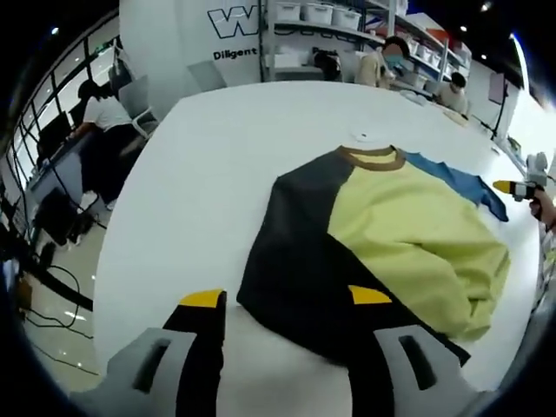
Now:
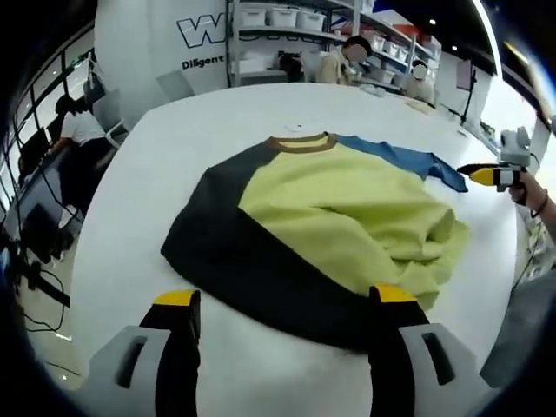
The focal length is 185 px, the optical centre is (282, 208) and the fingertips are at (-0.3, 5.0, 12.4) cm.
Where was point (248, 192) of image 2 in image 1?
[335, 215]
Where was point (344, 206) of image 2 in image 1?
[430, 242]
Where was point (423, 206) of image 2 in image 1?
[489, 246]
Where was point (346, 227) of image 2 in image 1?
[439, 268]
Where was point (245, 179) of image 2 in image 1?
[330, 198]
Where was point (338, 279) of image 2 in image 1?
[426, 320]
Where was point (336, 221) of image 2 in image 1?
[429, 260]
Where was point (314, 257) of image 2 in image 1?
[410, 299]
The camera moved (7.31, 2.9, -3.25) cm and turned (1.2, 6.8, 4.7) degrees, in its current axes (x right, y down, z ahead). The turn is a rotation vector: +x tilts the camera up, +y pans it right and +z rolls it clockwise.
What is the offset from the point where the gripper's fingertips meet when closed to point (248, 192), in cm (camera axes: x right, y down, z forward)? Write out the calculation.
In image 1: (335, 215)
Lens distortion: small
Without the rotation = (335, 215) rotated by (-1.2, -6.8, -4.7) degrees = (313, 215)
Shift in x = 313 - 248 = 65 px
Pixels from centre = 313 - 282 = 31 px
Depth = (focal length · move right - pixels from centre · move ahead) / shift = (185 · 7.31 - 31 · (-3.25)) / 65 = (1352.35 - (-100.75)) / 65 = 1453.1 / 65 = 22.4 cm
Right of the camera = (x - centre x) · depth / focal length = (248 - 282) · 22.4 / 185 = -4.1 cm
Down from the camera = (y - centre y) · depth / focal length = (192 - 208) · 22.4 / 185 = -1.9 cm
From the fingertips = (right, down, depth) - fingertips = (-4.1, -1.9, 22.4) - (-0.3, 5.0, 12.4) = (-3.8, -6.9, 10.0) cm
Between the fingers? no
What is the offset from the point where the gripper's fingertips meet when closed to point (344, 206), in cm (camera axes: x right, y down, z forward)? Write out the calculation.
In image 1: (430, 242)
Lens distortion: too large to triangulate
Depth ≈ 19.1 cm
Right of the camera ≈ 6.7 cm
Down from the camera ≈ -0.3 cm
From the fingertips = (right, down, depth) - fingertips = (6.7, -0.3, 19.1) - (-0.3, 5.0, 12.4) = (7.0, -5.3, 6.7) cm
Between the fingers? no
